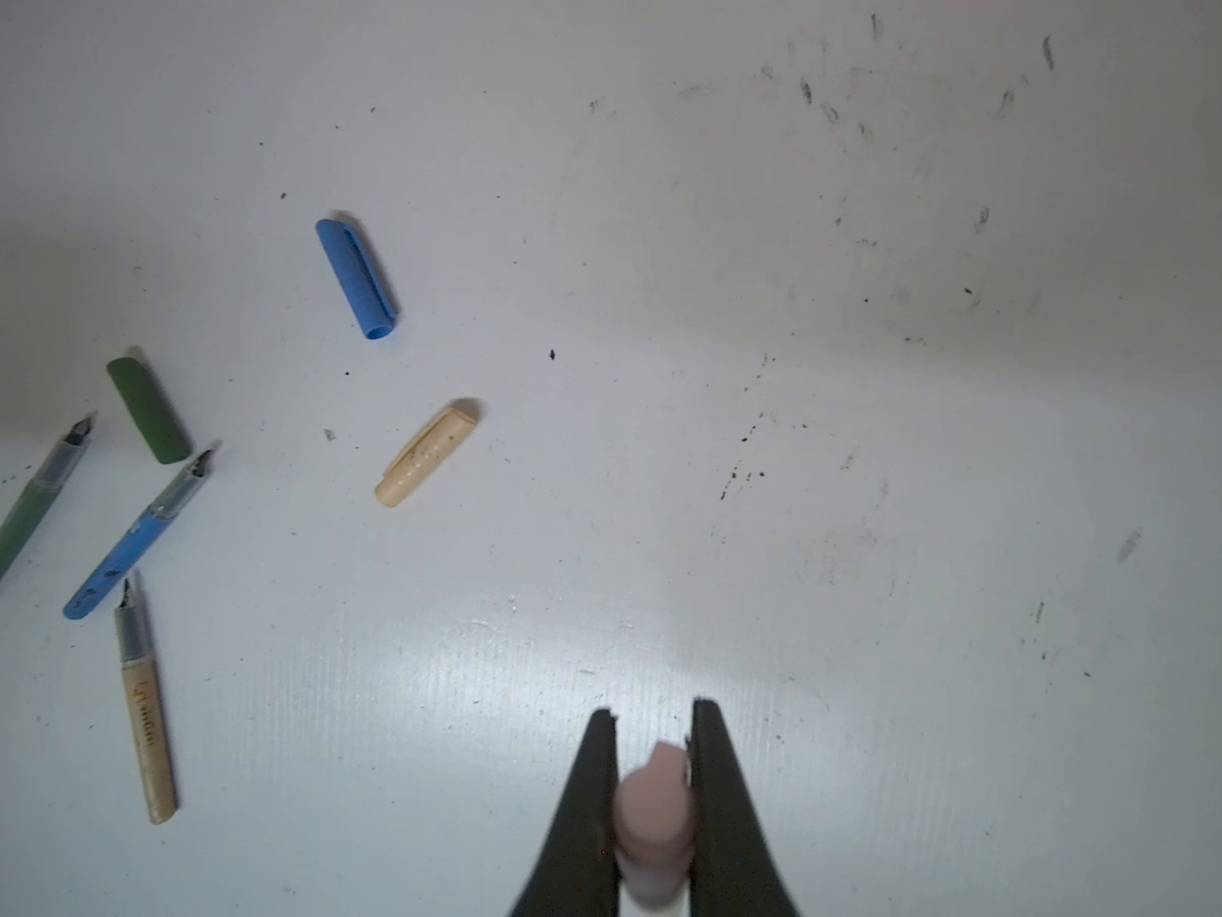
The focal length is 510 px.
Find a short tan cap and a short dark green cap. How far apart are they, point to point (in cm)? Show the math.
Short tan cap: pixel (426, 456), depth ≈ 24.3 cm
Short dark green cap: pixel (147, 410), depth ≈ 26.4 cm
Difference across the image ≈ 15.5 cm
Depth difference = 26.4 − 24.3 = 2.1 cm
Straight-line distance = √(difference across the image² + depth difference²) = √(15.5² + 2.1²) = 15.6 cm
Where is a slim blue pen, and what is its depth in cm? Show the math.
Position in the image: (136, 540)
Opposite edges: (69, 618), (211, 454)
Apparent span = √((211 − 69)² + (618 − 454)²) = 217 px
Real span ≈ 11.6 cm
Distance = focal length × real span ÷ apparent span = 510 × 11.6 ÷ 217 = 27.3 cm
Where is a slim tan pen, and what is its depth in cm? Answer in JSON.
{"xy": [147, 716], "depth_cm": 27.1}
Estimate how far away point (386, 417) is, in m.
0.257
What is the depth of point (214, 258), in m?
0.267
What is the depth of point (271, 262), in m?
0.263
